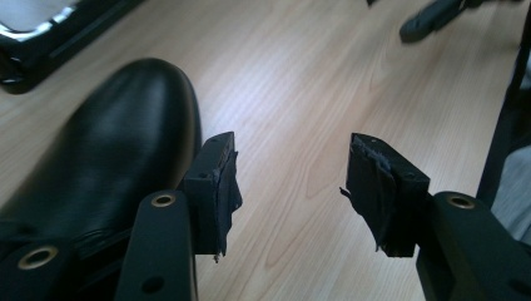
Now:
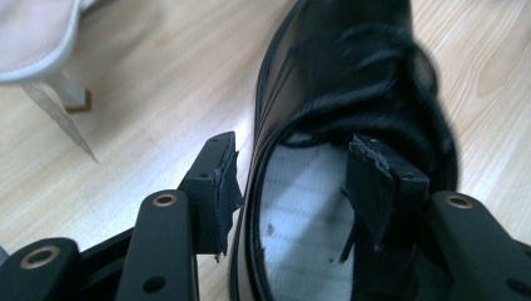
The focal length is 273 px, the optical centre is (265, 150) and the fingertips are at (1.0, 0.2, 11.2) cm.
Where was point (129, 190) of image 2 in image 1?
out of view
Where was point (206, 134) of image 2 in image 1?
out of view
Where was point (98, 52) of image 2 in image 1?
out of view
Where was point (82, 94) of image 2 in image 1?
out of view
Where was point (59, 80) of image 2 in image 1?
out of view
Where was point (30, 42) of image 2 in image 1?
out of view
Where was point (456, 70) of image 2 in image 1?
[282, 171]
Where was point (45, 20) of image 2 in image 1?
out of view
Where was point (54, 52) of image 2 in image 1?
out of view
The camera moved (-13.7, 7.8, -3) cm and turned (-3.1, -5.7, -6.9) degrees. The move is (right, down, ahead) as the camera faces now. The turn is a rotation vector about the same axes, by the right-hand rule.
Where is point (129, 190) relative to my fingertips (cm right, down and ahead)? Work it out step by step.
Match in image 1: out of view, so can't triangulate
Depth ≈ 18.0 cm
Right of the camera = (x - centre x) · depth / focal length = (129 - 265) · 18.0 / 273 = -9.0 cm
Down from the camera = (y - centre y) · depth / focal length = (190 - 150) · 18.0 / 273 = 2.6 cm
Offset = (right, down, depth) - fingertips = (-9.0, 2.6, 18.0) - (1.0, 0.2, 11.2) = (-10.0, 2.4, 6.8) cm
If I closed now, would that point be between the fingertips? no
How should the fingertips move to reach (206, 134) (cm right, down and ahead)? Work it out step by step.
Match in image 1: out of view, so can't triangulate
Depth ≈ 19.7 cm
Right of the camera = (x - centre x) · depth / focal length = (206 - 265) · 19.7 / 273 = -4.3 cm
Down from the camera = (y - centre y) · depth / focal length = (134 - 150) · 19.7 / 273 = -1.2 cm
Offset = (right, down, depth) - fingertips = (-4.3, -1.2, 19.7) - (1.0, 0.2, 11.2) = (-5.3, -1.4, 8.5) cm
If I closed now, would that point be between the fingertips? no
